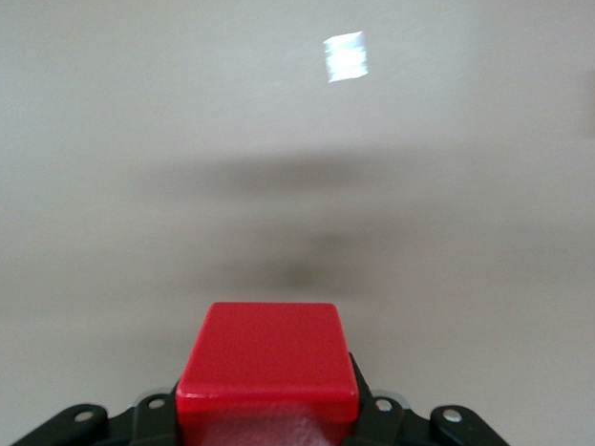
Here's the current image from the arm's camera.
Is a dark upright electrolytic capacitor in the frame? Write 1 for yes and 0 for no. 0
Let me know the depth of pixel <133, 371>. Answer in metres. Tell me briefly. Maybe 0.358 m.
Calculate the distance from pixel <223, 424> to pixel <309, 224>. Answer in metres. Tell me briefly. ~0.220 m
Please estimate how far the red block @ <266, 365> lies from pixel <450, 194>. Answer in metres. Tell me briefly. About 0.244 m apart.
